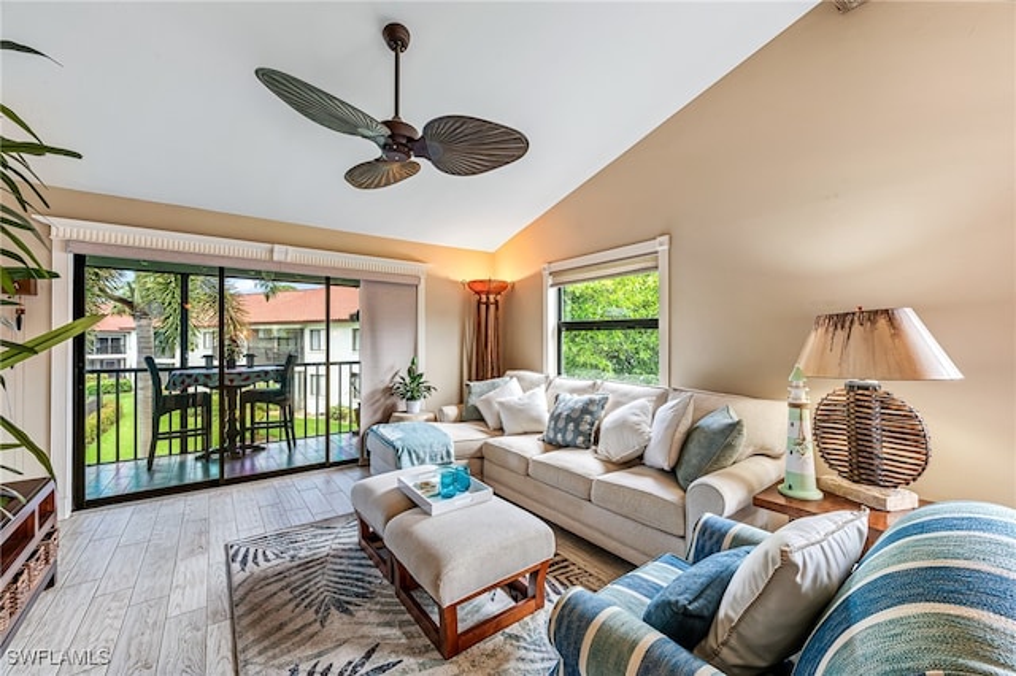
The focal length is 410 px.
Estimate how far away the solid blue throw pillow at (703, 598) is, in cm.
103.6
